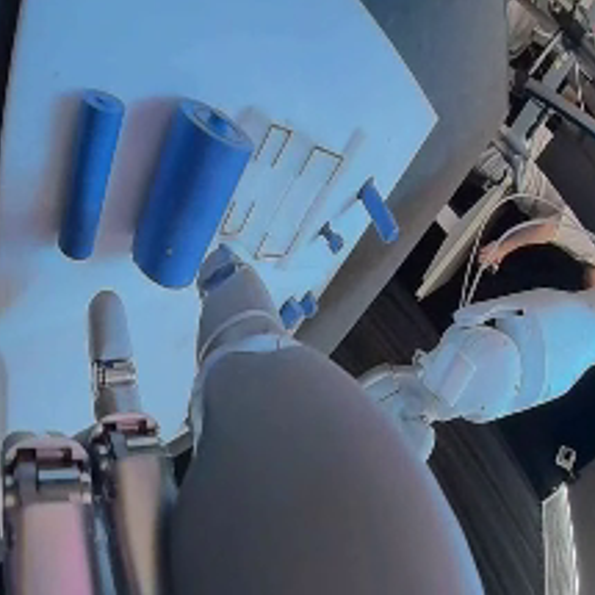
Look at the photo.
the thick cylinder at (195, 189) z-depth - 13.2 centimeters
the spot at (419, 330) distance from lens - 236.7 centimeters
distance from the thick cylinder at (195, 189) to the spot at (70, 330) - 8.8 centimeters
the spot at (208, 76) depth - 13.9 centimeters
closer to camera (the spot at (374, 59) vs the spot at (76, 40)) - the spot at (76, 40)
viewer distance to the spot at (275, 134) - 17.8 centimeters
sensor-to-spot at (455, 444) distance - 195.7 centimeters
the spot at (70, 330) depth (from camera) - 15.7 centimeters
